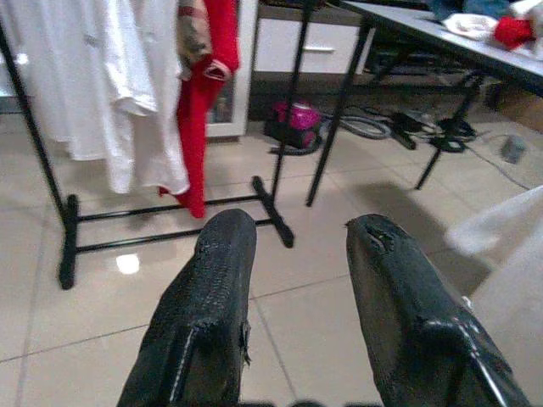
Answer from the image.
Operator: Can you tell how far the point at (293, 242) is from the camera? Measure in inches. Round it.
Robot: 45 in
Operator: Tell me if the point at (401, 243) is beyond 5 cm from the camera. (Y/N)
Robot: Y
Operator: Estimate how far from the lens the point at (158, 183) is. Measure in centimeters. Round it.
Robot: 95 cm
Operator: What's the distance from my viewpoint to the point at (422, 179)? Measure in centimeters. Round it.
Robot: 145 cm
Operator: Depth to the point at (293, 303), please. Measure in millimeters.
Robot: 964 mm
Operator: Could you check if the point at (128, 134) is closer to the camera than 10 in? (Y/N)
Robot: N
